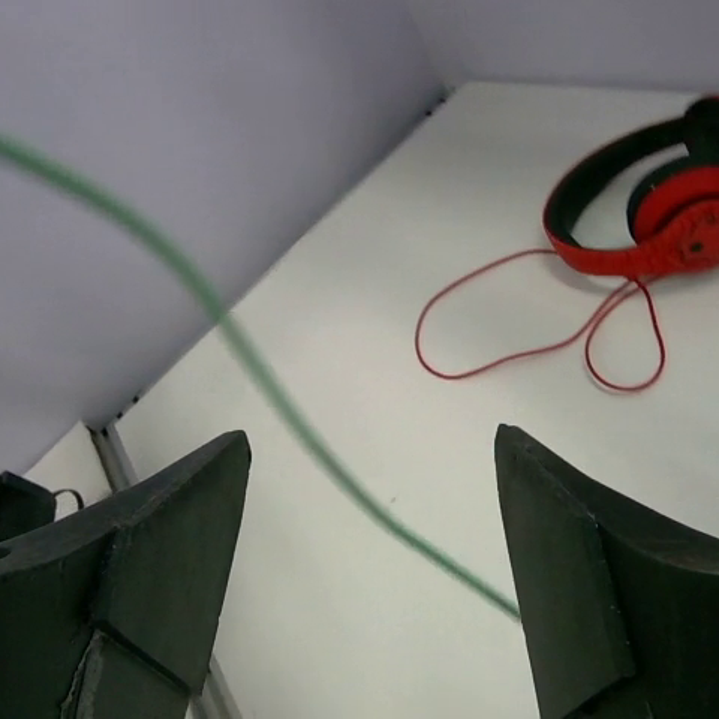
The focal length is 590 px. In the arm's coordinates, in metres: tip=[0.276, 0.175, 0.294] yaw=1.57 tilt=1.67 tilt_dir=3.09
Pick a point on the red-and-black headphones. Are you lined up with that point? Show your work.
Red-and-black headphones: at (661, 201)
Spot straight below the gripper: below the picture
Offset right in the picture ≈ 0.136 m
Offset up in the picture ≈ 0.292 m
Picture right, in the arm's axes = (cos(yaw), sin(yaw)) = (cos(1.57), sin(1.57)) = (0.001, 1.000)
Picture up, in the arm's axes = (-sin(yaw), cos(yaw)) = (-1.000, 0.001)
Move = offset right × picture right + offset up × picture up = 0.136 × (0.001, 1.000) + 0.292 × (-1.000, 0.001) = (-0.292, 0.136) m
New position = tip + move = (0.276, 0.175) + (-0.292, 0.136) = (-0.016, 0.311) m
Distance to move = √((-0.292)² + 0.136²) = 0.322 m
Lined up (within 0.02 m)? 0.322 ≥ 0.02, so no
